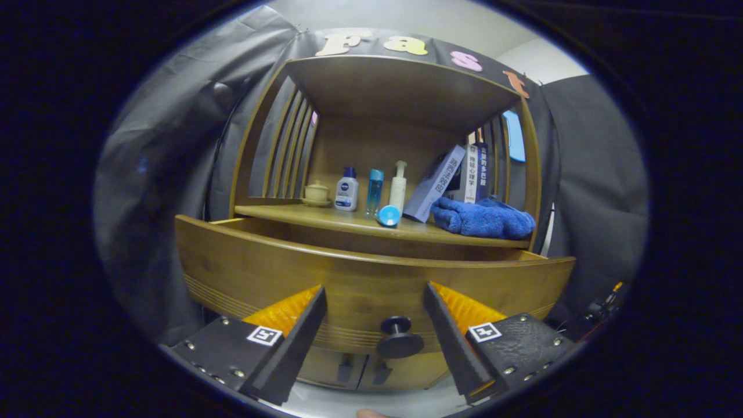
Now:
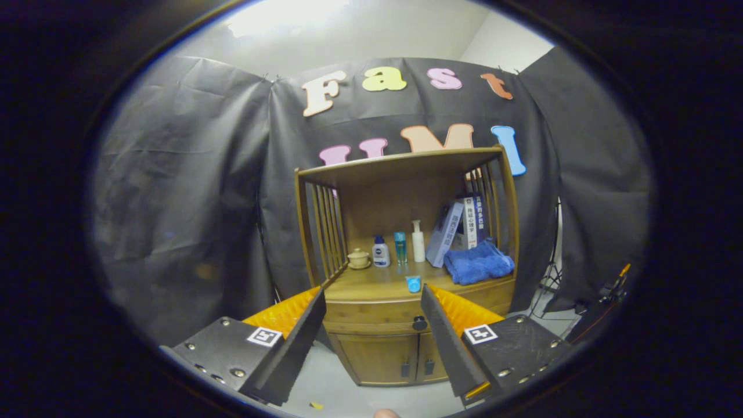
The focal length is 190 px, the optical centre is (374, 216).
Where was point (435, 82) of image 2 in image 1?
[456, 60]
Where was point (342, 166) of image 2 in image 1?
[341, 57]
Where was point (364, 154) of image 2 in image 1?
hidden
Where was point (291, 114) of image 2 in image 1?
[303, 54]
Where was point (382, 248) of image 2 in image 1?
[350, 183]
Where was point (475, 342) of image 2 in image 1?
on the gripper
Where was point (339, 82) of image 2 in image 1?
[362, 38]
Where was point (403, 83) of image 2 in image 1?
[424, 51]
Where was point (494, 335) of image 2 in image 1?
on the gripper
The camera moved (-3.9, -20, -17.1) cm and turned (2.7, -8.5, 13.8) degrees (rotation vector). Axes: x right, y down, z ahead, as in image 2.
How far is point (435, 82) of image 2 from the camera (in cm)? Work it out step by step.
Match in image 1: (456, 60)
Lens distortion: too large to triangulate
Estimated depth ~ 74.5 cm
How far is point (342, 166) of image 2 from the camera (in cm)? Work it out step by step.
Match in image 1: (341, 57)
Lens distortion: too large to triangulate
Estimated depth ~ 44.5 cm
